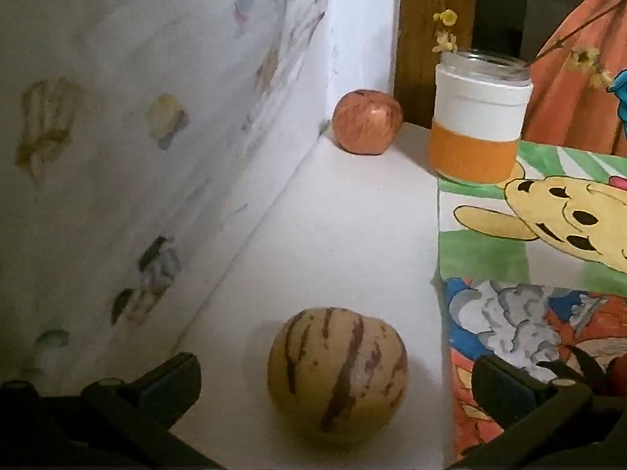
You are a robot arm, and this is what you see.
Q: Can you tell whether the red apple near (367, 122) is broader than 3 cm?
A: Yes.
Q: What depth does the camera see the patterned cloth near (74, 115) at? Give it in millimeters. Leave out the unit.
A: 81
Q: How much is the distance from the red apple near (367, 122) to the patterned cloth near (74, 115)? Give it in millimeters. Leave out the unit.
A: 303
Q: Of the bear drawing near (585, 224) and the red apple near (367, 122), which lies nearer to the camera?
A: bear drawing
